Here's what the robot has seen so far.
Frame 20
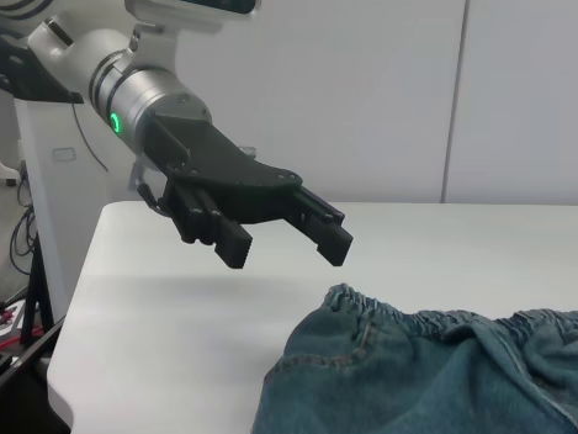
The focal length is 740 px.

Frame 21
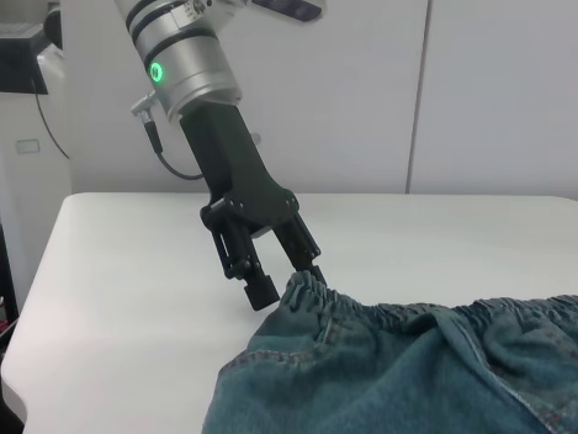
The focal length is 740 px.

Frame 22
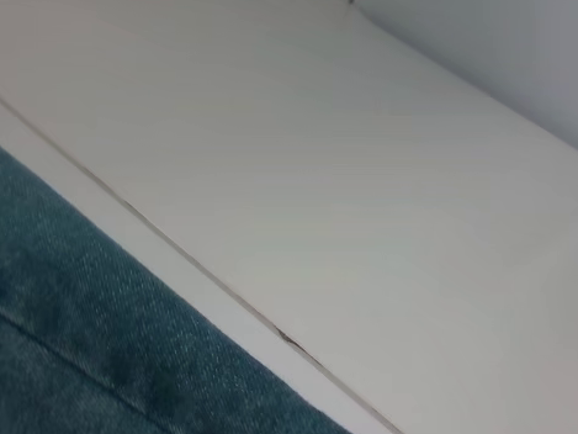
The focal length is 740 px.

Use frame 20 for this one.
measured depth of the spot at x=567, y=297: 64.9 cm
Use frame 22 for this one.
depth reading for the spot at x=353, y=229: 44.8 cm
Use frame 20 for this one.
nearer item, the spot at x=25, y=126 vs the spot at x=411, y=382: the spot at x=411, y=382
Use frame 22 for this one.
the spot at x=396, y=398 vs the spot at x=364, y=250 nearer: the spot at x=396, y=398
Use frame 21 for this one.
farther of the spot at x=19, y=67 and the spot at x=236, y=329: the spot at x=19, y=67
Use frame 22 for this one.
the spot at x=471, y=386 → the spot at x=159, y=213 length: 18.3 cm
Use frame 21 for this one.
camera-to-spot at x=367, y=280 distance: 65.1 cm
